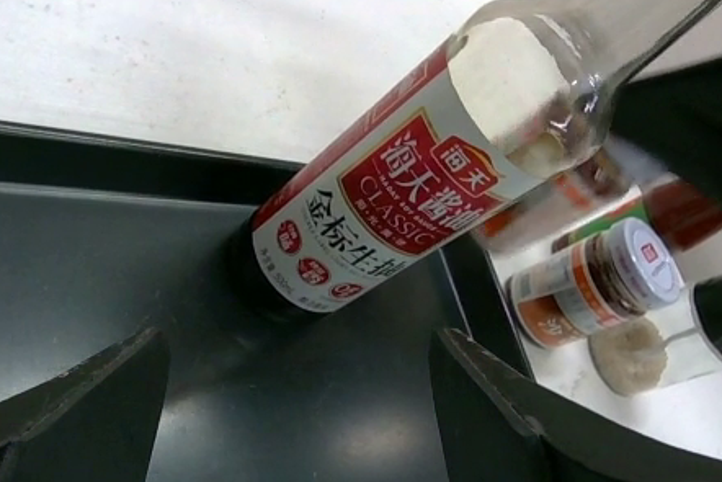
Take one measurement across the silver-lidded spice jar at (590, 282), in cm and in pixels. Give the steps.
True span ≈ 6.0 cm
Endpoints: (572, 244), (612, 326)
Span in the image = sqrt((612 - 572)^2 + (326 - 244)^2) = 91 px
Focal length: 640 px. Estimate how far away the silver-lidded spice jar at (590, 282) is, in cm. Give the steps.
Distance = focal length * true span / span in the image = 640 * 6.0 / 91 = 42.2 cm
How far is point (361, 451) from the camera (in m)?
0.320
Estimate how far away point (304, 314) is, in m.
0.314
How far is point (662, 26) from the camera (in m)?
0.190
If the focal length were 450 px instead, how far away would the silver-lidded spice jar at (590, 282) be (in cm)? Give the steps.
Distance = focal length * true span / span in the image = 450 * 6.0 / 91 = 29.7 cm
